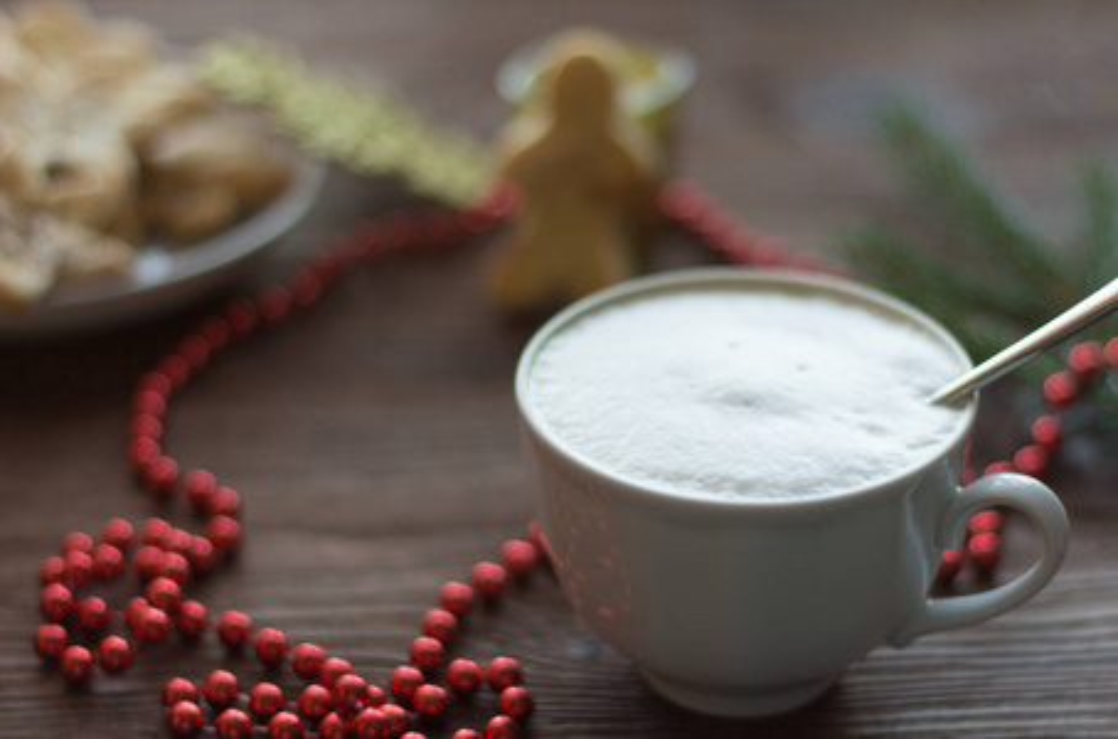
What does the cup handle at (1010, 589) measure across? [mm] Just the number.

25

What distance separates the white ceramic cup at (764, 555) from the camera? [mm] Just the number.

386

Quick check: width of the christmas decoration at (348, 121)? [mm] Just the number.

25

how wide would u say the white ceramic cup at (764, 555) is
[mm] Just the number.

90

Which is the far one, the cup handle at (1010, 589) or the gingerbread man cookie at (572, 190)?

gingerbread man cookie

